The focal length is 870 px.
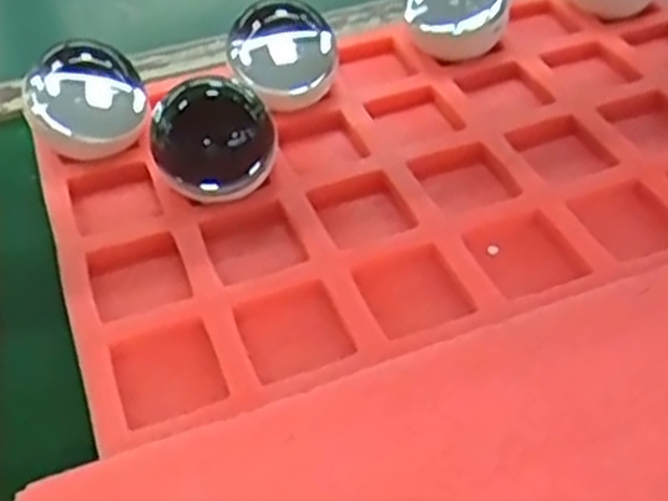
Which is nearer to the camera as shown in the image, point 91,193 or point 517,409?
point 517,409

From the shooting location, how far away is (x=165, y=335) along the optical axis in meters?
0.471

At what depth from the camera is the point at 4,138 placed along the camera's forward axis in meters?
0.675

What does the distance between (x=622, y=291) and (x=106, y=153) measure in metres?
0.342

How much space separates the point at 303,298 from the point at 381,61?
27.5 cm

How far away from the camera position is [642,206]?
51.9 centimetres

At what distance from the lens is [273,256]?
52.4 cm

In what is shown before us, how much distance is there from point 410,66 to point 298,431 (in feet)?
1.131

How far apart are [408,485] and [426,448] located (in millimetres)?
20

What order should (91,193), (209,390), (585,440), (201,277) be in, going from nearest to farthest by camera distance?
(585,440)
(209,390)
(201,277)
(91,193)

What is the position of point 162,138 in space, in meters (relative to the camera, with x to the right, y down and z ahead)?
(-0.104, -0.068, 0.546)

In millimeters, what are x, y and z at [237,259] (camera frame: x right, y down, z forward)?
(-57, 6, 526)

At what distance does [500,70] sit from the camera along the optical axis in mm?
643

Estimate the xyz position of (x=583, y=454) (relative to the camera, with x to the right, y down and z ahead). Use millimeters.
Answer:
(112, 91, 378)

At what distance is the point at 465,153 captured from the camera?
22.40 inches

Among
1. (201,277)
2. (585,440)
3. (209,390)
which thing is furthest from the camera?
(201,277)

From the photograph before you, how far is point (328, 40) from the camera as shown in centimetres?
60.3

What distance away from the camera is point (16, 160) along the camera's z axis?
662 mm

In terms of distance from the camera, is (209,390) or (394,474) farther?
(209,390)

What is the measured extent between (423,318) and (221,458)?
13.2 centimetres

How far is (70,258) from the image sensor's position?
1.715 feet

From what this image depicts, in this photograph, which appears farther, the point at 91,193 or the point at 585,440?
the point at 91,193

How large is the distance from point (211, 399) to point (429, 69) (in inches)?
12.20
